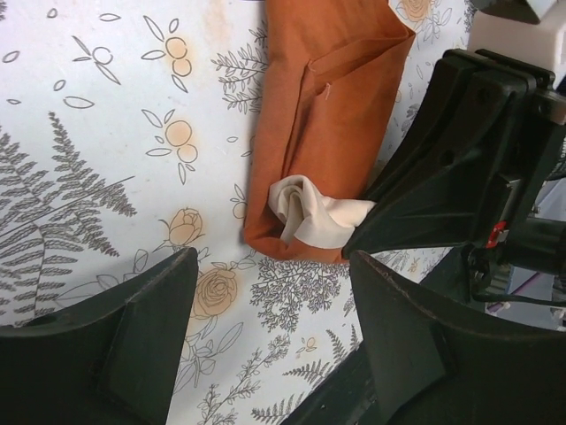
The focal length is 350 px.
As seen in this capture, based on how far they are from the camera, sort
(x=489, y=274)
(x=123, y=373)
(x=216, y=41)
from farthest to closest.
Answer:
(x=489, y=274) → (x=216, y=41) → (x=123, y=373)

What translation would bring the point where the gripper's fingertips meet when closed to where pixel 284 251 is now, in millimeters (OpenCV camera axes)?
(6, 1, 40)

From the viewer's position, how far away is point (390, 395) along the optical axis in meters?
0.097

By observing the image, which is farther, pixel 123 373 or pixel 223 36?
pixel 223 36

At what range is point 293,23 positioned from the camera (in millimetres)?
173

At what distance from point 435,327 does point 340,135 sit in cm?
15.2

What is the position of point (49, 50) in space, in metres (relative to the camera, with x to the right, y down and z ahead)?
(-0.082, -0.060, 0.123)

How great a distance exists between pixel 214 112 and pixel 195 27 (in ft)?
0.124

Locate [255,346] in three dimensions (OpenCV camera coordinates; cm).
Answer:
(-1.2, 7.8, 20.6)

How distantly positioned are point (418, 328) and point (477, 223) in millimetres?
151

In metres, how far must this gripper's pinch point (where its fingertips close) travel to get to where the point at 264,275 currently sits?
0.056

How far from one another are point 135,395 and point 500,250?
1.436ft

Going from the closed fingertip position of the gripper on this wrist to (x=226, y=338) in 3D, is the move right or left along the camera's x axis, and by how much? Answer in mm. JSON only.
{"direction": "left", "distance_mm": 26}

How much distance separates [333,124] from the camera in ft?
0.659

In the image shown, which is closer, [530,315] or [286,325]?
[286,325]

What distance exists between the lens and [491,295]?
401 mm

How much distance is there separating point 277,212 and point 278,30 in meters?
0.091

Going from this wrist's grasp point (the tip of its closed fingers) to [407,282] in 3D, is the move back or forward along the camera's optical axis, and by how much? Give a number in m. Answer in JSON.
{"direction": "back", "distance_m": 0.046}

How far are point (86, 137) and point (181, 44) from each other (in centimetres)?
5.8

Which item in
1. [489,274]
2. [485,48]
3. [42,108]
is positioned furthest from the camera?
[489,274]

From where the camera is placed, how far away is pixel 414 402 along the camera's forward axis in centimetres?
8.1

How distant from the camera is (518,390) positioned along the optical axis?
0.167 feet

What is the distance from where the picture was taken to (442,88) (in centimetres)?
18.5

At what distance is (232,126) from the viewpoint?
0.571ft

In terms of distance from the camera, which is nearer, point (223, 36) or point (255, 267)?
point (223, 36)

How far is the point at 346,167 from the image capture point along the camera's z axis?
0.212m

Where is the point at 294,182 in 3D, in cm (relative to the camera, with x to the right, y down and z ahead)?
(0.9, -1.7, 18.0)
